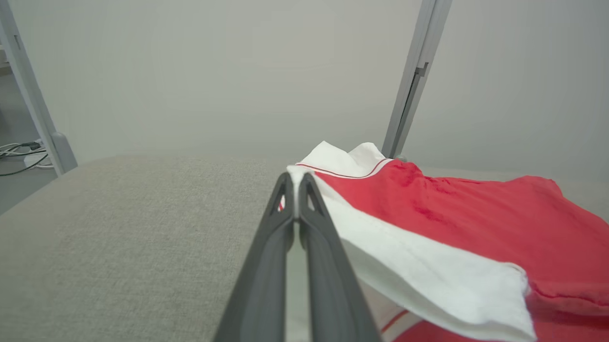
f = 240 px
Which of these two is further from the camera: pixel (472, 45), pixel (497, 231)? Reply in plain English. Pixel (472, 45) is more distant.
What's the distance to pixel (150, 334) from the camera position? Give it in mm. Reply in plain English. The camera is 164 millimeters from pixel (150, 334).
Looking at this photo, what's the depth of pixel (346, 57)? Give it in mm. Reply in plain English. Close to 580 millimeters.
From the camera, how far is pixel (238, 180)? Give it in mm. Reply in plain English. Close to 336 millimeters.
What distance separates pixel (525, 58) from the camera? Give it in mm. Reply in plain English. I'd say 581 millimeters.
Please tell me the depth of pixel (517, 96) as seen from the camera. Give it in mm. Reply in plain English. The camera is 633 millimeters from pixel (517, 96).
